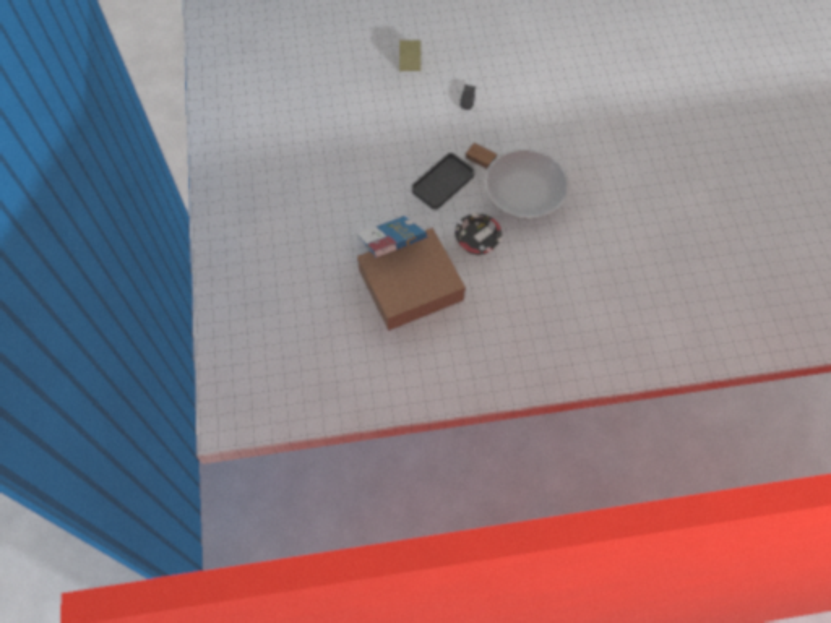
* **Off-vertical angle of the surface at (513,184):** 89 deg
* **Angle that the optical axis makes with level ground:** 63 deg
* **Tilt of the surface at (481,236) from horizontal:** 0 deg
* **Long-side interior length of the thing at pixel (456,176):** 74 mm
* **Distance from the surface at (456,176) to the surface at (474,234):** 92 mm
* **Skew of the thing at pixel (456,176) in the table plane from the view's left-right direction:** 47 deg
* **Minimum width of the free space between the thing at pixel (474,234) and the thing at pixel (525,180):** 14 mm
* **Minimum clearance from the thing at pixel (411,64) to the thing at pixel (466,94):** 69 mm
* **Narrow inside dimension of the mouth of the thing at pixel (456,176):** 41 mm
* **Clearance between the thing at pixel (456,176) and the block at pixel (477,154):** 10 mm
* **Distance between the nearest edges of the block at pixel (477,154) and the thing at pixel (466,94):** 60 mm
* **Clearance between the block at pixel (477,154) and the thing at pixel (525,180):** 9 mm
